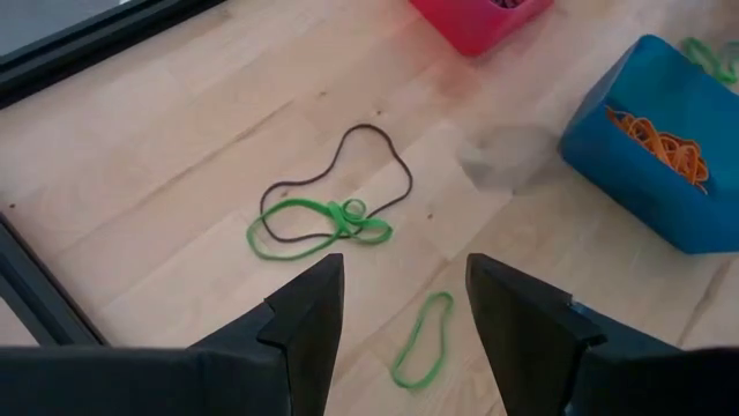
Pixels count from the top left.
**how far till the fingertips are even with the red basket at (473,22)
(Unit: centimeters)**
27.5

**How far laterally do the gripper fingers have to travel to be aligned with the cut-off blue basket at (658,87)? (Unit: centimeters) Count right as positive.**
26.9

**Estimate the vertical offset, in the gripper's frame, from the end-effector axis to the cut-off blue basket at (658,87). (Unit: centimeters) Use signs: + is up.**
4.6

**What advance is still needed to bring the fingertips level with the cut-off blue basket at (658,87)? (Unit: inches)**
11.3

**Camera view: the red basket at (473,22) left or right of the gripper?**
right

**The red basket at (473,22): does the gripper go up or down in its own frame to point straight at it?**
up

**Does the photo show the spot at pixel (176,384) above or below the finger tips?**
below

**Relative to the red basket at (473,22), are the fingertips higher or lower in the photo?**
lower

